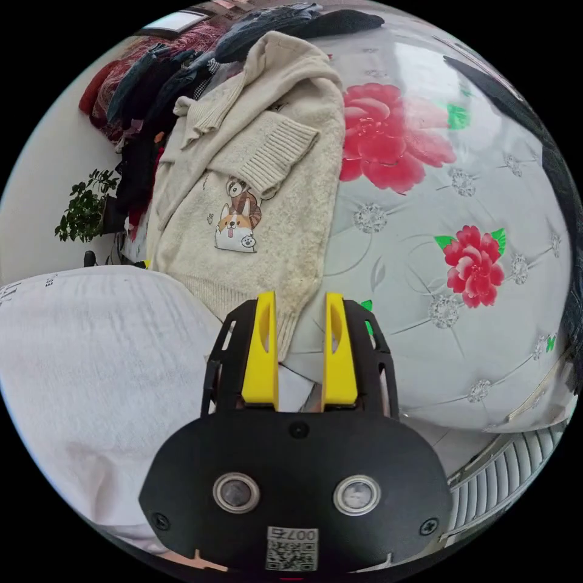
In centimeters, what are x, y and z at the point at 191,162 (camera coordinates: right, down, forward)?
(-19.5, -26.7, 24.3)

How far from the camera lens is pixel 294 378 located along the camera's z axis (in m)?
0.194

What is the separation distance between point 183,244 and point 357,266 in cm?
30.2

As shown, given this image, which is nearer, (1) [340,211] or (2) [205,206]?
(1) [340,211]

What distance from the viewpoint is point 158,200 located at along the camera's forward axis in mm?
336

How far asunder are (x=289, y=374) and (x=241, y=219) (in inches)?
8.09

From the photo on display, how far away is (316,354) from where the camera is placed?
18.5 centimetres

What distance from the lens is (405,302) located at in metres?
0.140

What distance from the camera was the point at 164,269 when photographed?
1.005 ft

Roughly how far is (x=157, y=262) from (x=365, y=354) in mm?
424

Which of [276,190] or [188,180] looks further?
[188,180]

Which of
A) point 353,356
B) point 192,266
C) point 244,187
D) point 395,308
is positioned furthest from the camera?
point 192,266

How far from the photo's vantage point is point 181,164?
261 millimetres

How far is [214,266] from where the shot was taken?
0.787 feet

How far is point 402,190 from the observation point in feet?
0.414

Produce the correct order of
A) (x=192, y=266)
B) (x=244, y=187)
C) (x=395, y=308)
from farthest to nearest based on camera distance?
(x=192, y=266)
(x=244, y=187)
(x=395, y=308)

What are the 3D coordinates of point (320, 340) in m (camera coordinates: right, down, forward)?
(0.034, 0.047, 0.179)

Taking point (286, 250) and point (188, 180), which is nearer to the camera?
point (286, 250)

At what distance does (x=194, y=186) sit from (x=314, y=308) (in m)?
0.308

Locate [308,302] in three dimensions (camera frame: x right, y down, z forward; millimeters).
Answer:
(20, 6, 184)

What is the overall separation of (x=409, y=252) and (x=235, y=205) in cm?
21.5

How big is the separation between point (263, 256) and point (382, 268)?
132mm

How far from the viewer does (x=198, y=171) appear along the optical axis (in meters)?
0.239
